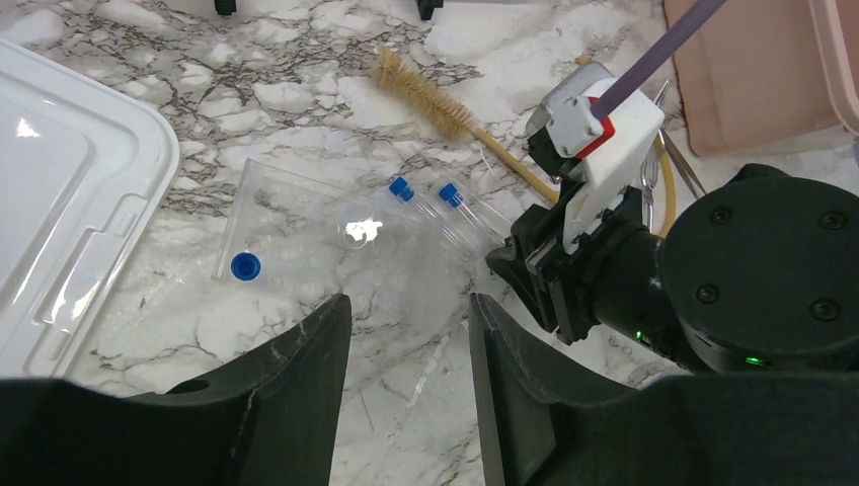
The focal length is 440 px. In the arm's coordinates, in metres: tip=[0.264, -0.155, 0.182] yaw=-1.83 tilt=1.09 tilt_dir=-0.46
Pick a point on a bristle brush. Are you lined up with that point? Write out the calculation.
Bristle brush: at (395, 75)
Going straight down, the gripper lands at: (331, 315)
Error right in the image ≈ 0.035 m
Error up in the image ≈ 0.174 m
Image right, in the arm's axes = (cos(yaw), sin(yaw)) = (cos(-1.83), sin(-1.83)) = (-0.256, -0.967)
Image up, in the arm's axes = (-sin(yaw), cos(yaw)) = (0.967, -0.256)
Move = error right × image right + error up × image up = 0.035 × (-0.256, -0.967) + 0.174 × (0.967, -0.256) = (0.159, -0.078) m
Goal = tip + move = (0.264, -0.155) + (0.159, -0.078) = (0.423, -0.233) m
Length of the move = √(0.159² + (-0.078)²) = 0.177 m
Lined up (within 0.02 m)? 0.177 ≥ 0.02, so no
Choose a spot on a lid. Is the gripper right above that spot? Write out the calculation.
Lid: at (90, 144)
Going straight down, the gripper lands at: (331, 315)
Error right in the image ≈ -0.144 m
Error up in the image ≈ 0.095 m
Image right, in the arm's axes = (cos(yaw), sin(yaw)) = (cos(-1.83), sin(-1.83)) = (-0.256, -0.967)
Image up, in the arm's axes = (-sin(yaw), cos(yaw)) = (0.967, -0.256)
Move = error right × image right + error up × image up = -0.144 × (-0.256, -0.967) + 0.095 × (0.967, -0.256) = (0.129, 0.115) m
Goal = tip + move = (0.264, -0.155) + (0.129, 0.115) = (0.393, -0.040) m
Length of the move = √(0.129² + 0.115²) = 0.173 m
Lined up (within 0.02 m)? 0.173 ≥ 0.02, so no
